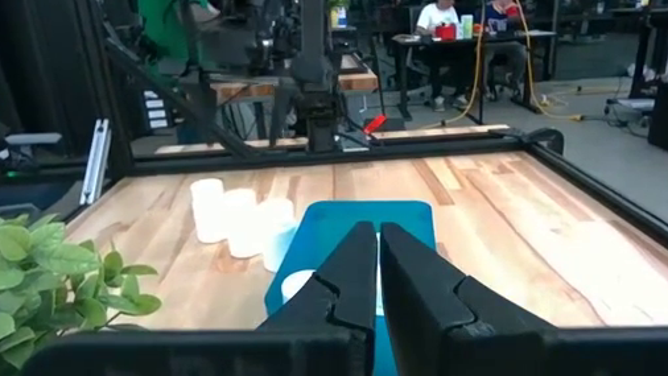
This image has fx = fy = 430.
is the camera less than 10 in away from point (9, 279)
Yes.

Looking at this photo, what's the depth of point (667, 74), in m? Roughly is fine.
About 3.30 m.

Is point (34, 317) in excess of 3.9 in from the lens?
Yes.

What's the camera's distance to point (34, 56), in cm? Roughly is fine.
About 327 cm.

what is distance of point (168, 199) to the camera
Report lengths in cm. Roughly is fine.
About 67 cm.

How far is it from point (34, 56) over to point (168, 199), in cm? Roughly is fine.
About 346 cm.

